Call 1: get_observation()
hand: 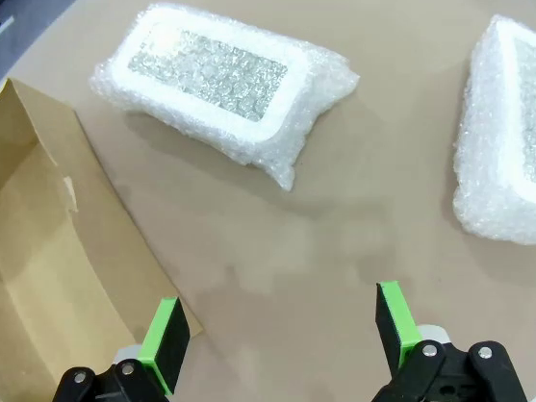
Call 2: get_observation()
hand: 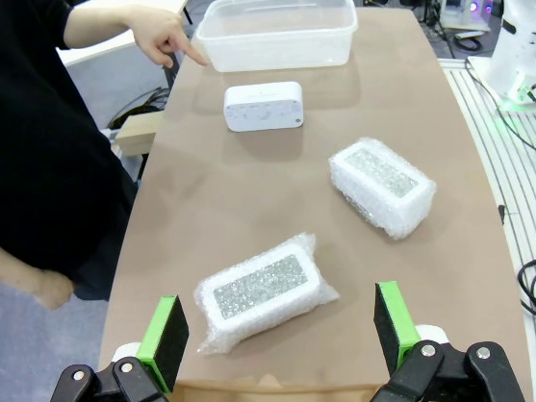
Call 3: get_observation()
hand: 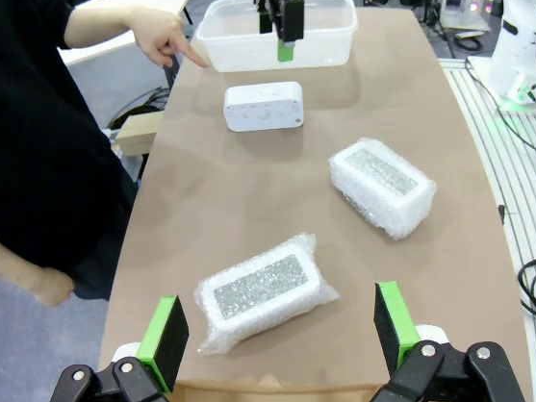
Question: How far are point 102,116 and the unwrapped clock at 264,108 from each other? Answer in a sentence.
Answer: It comes to 2060 millimetres.

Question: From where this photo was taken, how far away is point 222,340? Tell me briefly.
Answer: Roughly 381 millimetres.

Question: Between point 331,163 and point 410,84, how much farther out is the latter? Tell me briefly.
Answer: Around 142 millimetres deeper.

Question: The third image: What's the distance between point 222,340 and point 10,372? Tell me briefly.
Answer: Straight line: 1755 millimetres.

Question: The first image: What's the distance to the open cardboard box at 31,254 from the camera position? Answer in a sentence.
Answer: I'd say 287 millimetres.

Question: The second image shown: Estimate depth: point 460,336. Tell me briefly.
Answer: About 381 millimetres.

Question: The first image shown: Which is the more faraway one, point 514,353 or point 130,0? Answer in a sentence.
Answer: Point 130,0 is the more distant one.

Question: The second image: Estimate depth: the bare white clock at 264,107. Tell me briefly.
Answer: Approximately 569 millimetres.

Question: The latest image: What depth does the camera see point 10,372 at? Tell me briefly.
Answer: 1314 millimetres.

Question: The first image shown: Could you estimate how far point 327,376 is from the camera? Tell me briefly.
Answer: Roughly 233 millimetres from the viewpoint.

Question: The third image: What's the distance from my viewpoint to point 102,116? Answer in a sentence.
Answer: It's roughly 2220 millimetres from the lens.

